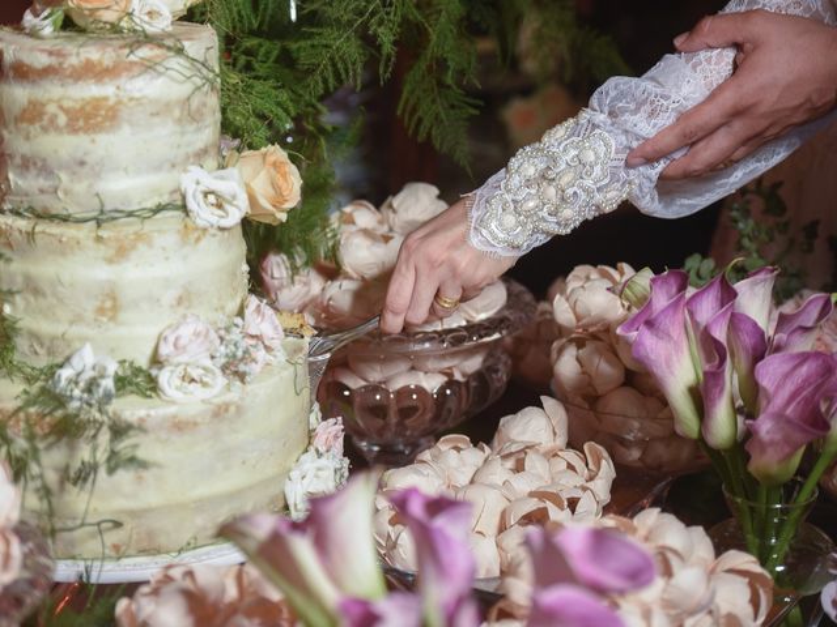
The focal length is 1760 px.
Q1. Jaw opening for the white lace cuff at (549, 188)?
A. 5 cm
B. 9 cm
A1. B. 9 cm

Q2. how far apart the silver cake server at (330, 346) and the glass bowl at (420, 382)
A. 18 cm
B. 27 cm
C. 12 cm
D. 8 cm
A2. A. 18 cm

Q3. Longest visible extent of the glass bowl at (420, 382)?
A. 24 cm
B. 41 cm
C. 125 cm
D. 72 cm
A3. A. 24 cm

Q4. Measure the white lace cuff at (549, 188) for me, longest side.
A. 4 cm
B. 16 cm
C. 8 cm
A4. B. 16 cm

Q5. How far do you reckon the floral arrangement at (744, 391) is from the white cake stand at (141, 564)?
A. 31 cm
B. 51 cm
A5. B. 51 cm

